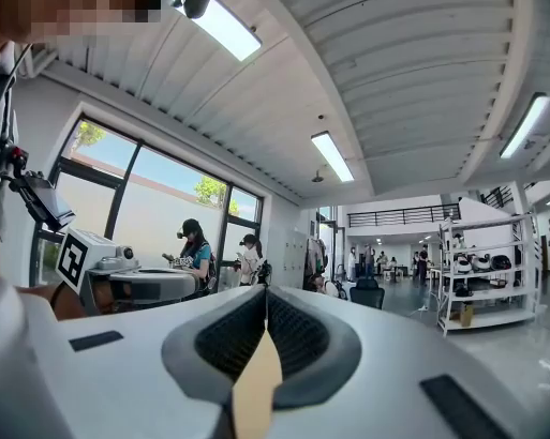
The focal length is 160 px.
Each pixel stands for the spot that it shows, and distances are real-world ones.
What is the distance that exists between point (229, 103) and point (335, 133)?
136.5 centimetres

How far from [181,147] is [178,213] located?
1.00 meters

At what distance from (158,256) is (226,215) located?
133.0 centimetres

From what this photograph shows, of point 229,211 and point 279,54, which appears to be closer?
point 279,54

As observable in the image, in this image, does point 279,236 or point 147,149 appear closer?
point 147,149

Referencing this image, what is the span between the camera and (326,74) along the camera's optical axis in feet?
3.24

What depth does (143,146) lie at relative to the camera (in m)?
1.76

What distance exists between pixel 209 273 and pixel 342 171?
7.126 feet

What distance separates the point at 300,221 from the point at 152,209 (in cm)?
345.0

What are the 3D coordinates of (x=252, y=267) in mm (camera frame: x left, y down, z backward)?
(323, 696, -2321)

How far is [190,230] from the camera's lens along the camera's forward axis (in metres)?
1.66

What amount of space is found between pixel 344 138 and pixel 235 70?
5.223 ft

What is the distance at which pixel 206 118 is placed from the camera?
69.47 inches

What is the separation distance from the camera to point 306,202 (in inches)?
163.72

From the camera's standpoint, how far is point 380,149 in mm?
2082

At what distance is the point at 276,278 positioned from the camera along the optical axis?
3033 mm

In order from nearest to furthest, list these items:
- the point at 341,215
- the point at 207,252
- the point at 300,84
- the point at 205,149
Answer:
the point at 300,84, the point at 207,252, the point at 205,149, the point at 341,215

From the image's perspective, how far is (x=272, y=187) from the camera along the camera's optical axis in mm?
3369

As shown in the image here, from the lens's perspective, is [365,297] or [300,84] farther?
[365,297]

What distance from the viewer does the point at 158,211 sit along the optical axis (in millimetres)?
2020

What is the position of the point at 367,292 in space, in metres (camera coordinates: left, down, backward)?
(-1.392, 1.129, -2.213)

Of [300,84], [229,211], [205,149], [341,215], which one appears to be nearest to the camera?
[300,84]

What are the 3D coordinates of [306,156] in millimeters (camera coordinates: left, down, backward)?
(-513, -1014, -2504)
